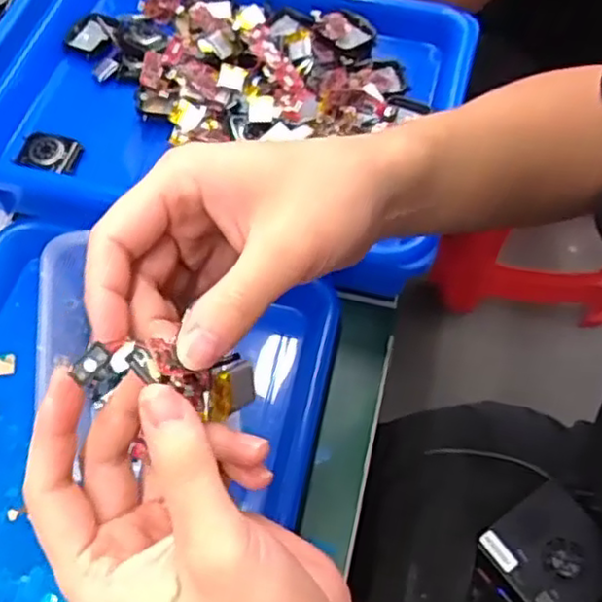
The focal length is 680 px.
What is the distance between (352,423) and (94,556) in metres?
0.253

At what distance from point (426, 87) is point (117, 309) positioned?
16.33 inches

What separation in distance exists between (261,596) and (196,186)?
144mm

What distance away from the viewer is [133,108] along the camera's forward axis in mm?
502

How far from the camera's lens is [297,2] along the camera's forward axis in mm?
556

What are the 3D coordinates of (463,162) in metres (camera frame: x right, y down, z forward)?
(0.076, -0.065, 0.328)

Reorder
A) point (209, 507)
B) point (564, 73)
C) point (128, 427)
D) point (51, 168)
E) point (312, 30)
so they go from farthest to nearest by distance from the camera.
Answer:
point (312, 30), point (51, 168), point (564, 73), point (128, 427), point (209, 507)

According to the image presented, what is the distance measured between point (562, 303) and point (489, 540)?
2.851ft

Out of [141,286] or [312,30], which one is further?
[312,30]

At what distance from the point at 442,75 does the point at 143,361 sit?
425mm

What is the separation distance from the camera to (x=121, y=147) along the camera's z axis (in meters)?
0.484

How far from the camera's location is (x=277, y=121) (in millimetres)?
480

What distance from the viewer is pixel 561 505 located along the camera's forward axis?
1.564 feet

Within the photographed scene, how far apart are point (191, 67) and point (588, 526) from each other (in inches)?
16.46

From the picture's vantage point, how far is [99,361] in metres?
0.226

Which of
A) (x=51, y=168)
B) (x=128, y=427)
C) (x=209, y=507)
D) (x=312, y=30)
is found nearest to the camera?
(x=209, y=507)

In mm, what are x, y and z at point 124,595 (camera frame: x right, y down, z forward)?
(-59, 98, 222)

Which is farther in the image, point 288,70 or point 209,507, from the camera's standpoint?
point 288,70

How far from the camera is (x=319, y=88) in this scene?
0.503m

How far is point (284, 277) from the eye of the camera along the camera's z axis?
250mm

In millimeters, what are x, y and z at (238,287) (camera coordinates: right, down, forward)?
(-23, -5, 246)

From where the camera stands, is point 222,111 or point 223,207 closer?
point 223,207

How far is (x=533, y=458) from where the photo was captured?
1.782ft
